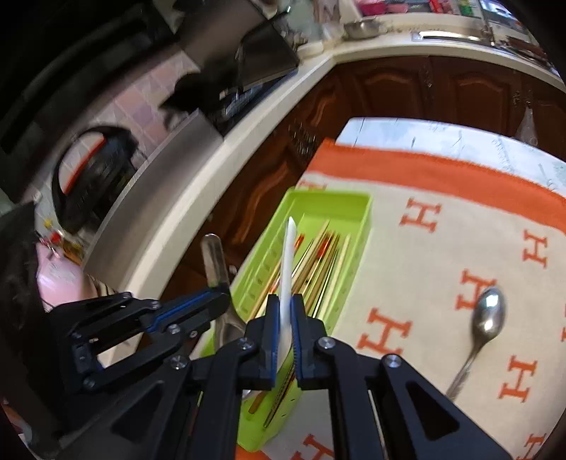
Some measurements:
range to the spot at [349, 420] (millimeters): 42
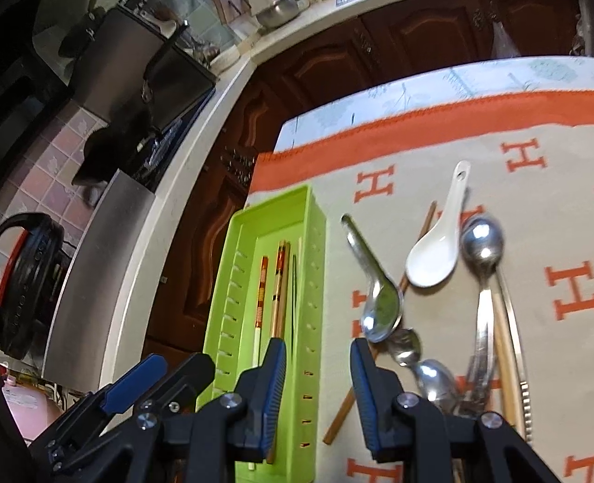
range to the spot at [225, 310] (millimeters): 302
